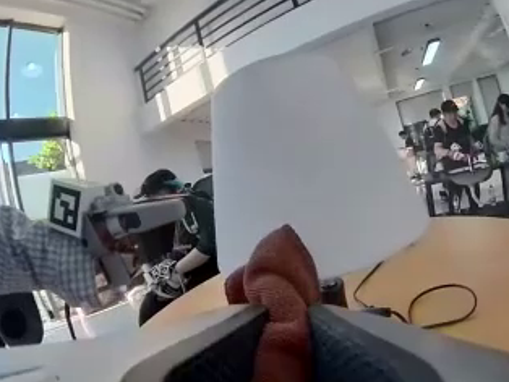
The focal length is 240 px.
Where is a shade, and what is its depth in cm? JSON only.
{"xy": [303, 161], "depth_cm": 16.6}
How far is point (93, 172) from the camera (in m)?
2.908
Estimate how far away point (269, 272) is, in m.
0.112
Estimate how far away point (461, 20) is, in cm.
257.4
